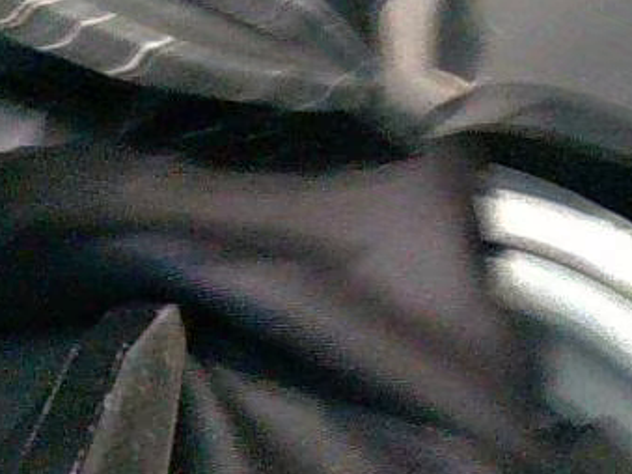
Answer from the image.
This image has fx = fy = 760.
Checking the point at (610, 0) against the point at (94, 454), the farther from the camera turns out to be the point at (610, 0).
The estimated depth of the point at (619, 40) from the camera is 0.294 metres.
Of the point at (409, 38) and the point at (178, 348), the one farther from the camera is the point at (409, 38).
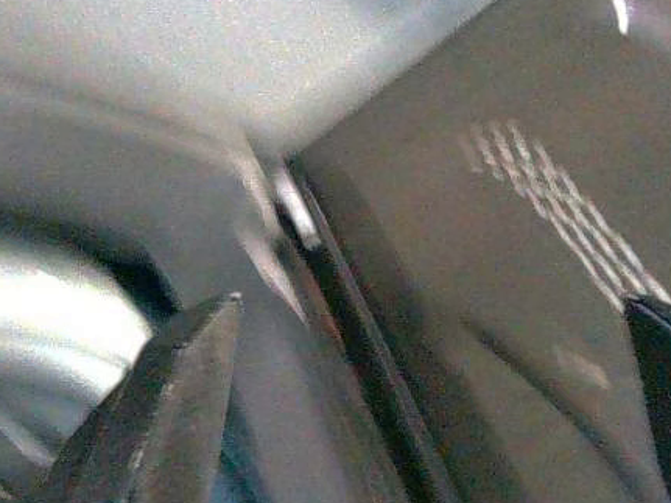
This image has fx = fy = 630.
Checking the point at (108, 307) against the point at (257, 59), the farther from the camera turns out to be the point at (257, 59).
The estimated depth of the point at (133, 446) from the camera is 0.074 metres.
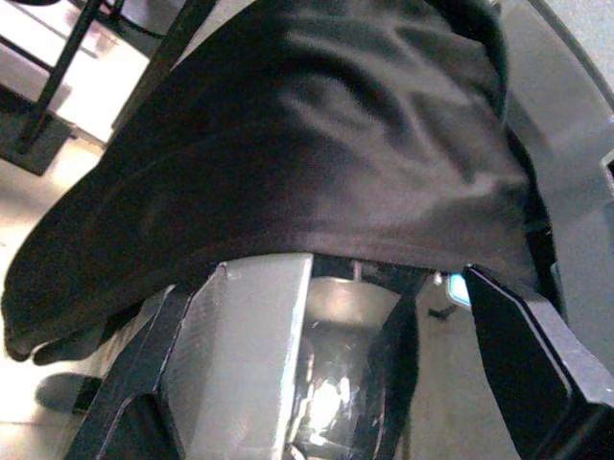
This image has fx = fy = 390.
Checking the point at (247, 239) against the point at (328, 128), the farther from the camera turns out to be the point at (328, 128).
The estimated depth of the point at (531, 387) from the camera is 0.078 metres.
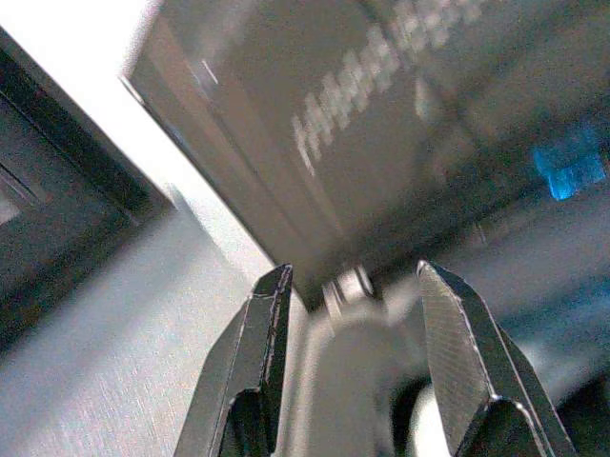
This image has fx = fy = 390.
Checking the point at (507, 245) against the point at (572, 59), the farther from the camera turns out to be the point at (507, 245).
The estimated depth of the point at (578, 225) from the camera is 0.265 metres.
